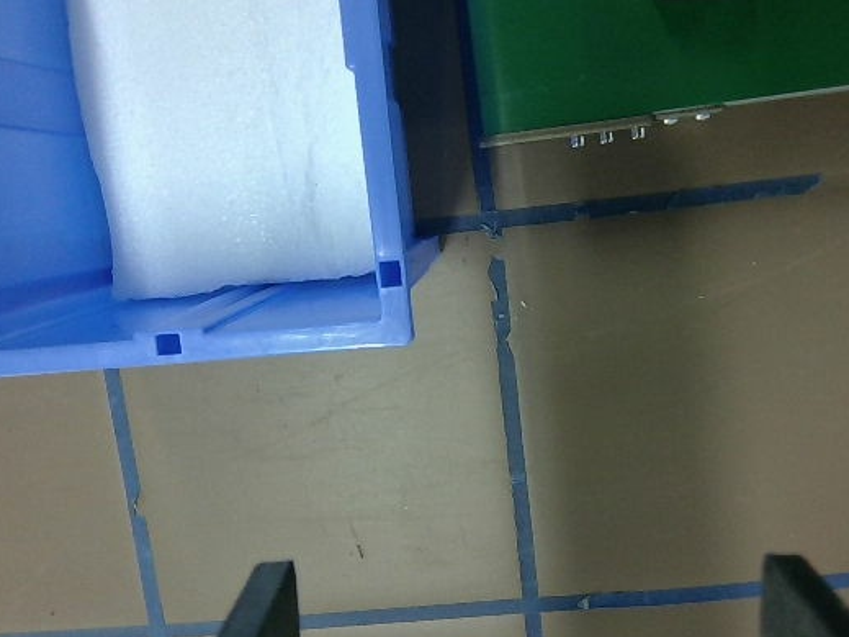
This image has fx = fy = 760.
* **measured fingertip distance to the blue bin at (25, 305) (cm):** 30.1
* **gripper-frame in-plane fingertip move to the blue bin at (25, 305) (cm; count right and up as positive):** (-22.1, 3.4)
